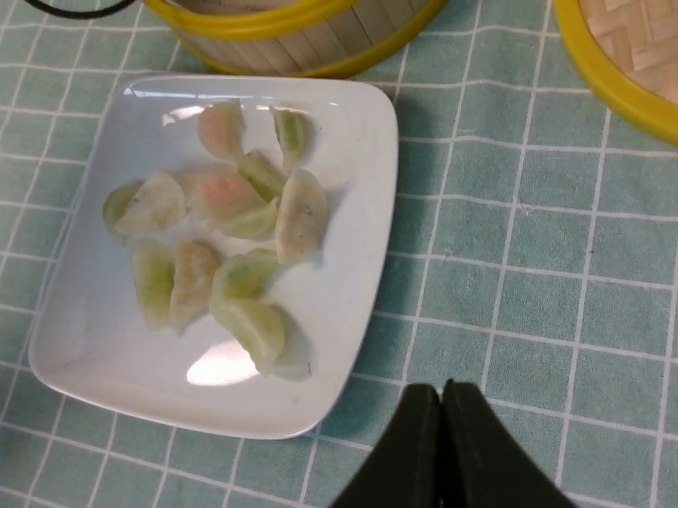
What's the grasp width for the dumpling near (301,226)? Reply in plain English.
I'd put it at 32 millimetres.
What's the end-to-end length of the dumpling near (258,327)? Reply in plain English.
Approximately 47 millimetres.
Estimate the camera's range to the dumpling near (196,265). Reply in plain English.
Approximately 428 millimetres.
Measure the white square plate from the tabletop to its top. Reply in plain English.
It's 21 millimetres tall.
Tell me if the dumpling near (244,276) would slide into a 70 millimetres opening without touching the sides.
yep
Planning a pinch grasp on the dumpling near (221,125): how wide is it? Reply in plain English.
Approximately 32 millimetres.
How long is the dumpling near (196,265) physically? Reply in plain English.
I'd put the dumpling near (196,265) at 52 millimetres.
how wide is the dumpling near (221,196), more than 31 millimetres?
yep
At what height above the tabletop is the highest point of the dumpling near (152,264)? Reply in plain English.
It reaches 22 millimetres.
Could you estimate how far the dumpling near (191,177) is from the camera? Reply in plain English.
The dumpling near (191,177) sits about 459 millimetres away.
